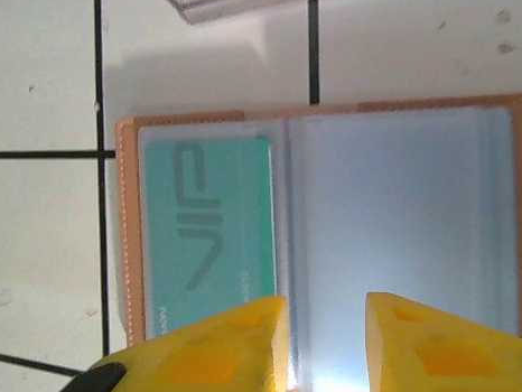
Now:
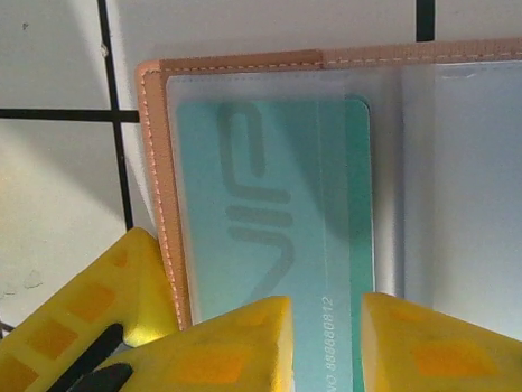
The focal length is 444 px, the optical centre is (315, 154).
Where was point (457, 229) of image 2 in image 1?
[321, 220]
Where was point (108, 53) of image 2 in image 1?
[99, 108]
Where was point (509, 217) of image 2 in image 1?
[349, 210]
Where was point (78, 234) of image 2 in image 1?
[56, 250]
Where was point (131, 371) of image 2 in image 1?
on the gripper
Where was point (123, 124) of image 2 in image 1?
[106, 161]
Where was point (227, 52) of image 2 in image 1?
[184, 110]
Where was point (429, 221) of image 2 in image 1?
[305, 216]
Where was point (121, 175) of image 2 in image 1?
[98, 199]
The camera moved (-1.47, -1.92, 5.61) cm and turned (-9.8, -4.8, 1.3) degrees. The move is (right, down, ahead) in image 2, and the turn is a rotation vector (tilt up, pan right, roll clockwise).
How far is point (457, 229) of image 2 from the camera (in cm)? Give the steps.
Match in image 1: (321, 220)
Lens distortion: small
Corrected for the turn = (321, 220) rotated by (9.8, 4.8, -1.3) degrees = (359, 143)
Shift in x = 359 - 457 = -98 px
Pixels from centre = 359 - 315 = 44 px
Depth = (focal length * move right - pixels from centre * move ahead) / shift = (444 * (-1.47) - 44 * 5.61) / (-98) = (-652.68 - 246.84) / (-98) = -899.52 / (-98) = 9.2 cm
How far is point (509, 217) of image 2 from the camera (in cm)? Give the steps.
Match in image 1: (349, 210)
Lens distortion: small
Corrected for the turn = (349, 210) rotated by (9.8, 4.8, -1.3) degrees = (387, 133)
Shift in x = 387 - 509 = -122 px
Pixels from centre = 387 - 315 = 72 px
Depth = (focal length * move right - pixels from centre * move ahead) / shift = (444 * (-1.47) - 72 * 5.61) / (-122) = (-652.68 - 403.92) / (-122) = -1056.6 / (-122) = 8.7 cm
